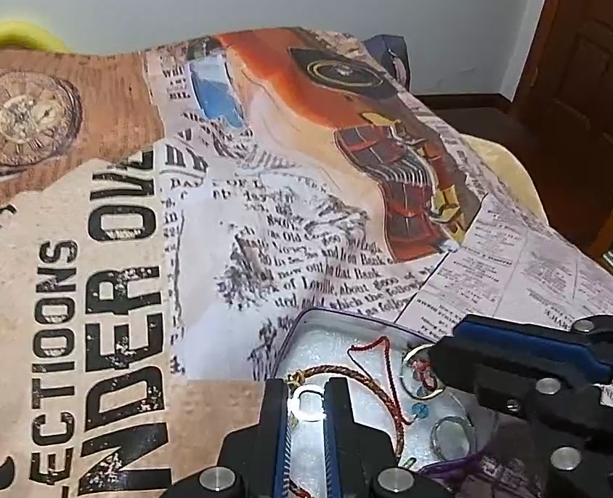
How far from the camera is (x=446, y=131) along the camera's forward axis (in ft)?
1.564

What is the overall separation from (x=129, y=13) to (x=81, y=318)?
45.94 inches

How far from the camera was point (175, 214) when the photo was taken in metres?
0.257

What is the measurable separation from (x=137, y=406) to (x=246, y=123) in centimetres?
36.4

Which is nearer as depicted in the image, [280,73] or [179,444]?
[179,444]

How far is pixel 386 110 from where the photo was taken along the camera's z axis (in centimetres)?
52.8

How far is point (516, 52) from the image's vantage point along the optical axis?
1838 mm

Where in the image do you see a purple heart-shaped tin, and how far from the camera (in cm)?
(300,324), 19.8 cm

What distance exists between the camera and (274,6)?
49.28 inches

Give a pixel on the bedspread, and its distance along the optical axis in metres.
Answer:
[89, 263], 0.224 metres

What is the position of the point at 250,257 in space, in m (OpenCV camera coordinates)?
(-0.030, 0.004, 0.238)

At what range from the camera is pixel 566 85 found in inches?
64.39

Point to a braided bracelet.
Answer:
[384, 383]

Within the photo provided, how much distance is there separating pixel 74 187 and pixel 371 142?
0.976 ft

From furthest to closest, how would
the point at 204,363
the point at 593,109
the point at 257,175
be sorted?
the point at 593,109 → the point at 257,175 → the point at 204,363

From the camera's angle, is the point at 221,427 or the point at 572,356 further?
the point at 221,427

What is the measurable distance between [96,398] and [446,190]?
319 mm

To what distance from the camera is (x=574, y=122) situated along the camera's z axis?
1.654 metres

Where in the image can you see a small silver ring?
(308,403)

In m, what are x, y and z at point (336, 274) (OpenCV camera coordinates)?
(0.017, 0.015, 0.258)

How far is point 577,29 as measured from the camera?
149.0 cm
